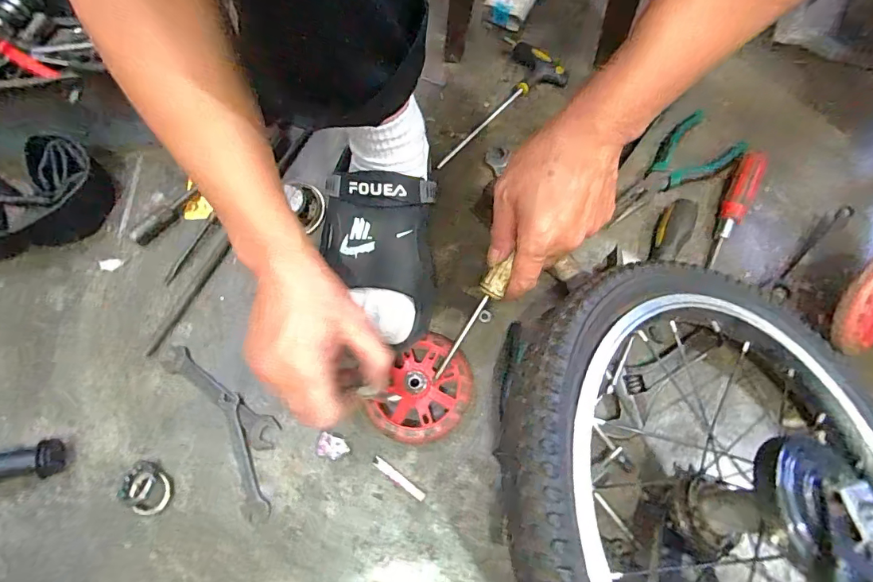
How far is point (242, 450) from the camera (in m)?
0.407
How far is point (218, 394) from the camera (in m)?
0.427
